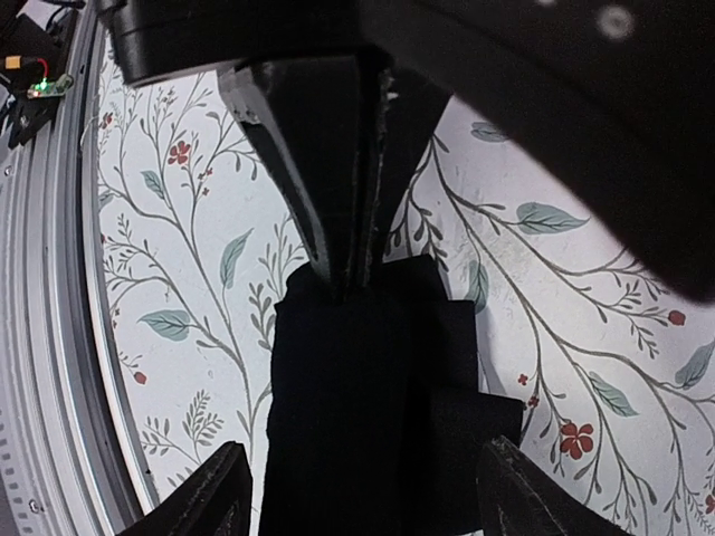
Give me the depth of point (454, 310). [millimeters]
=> approximately 133 millimeters
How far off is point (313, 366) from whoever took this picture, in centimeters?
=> approximately 10.9 centimeters
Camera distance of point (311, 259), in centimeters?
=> approximately 12.5 centimeters
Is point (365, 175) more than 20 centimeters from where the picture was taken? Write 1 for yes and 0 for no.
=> 0
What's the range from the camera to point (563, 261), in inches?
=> approximately 5.4 inches
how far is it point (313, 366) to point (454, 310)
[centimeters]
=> approximately 5.5 centimeters
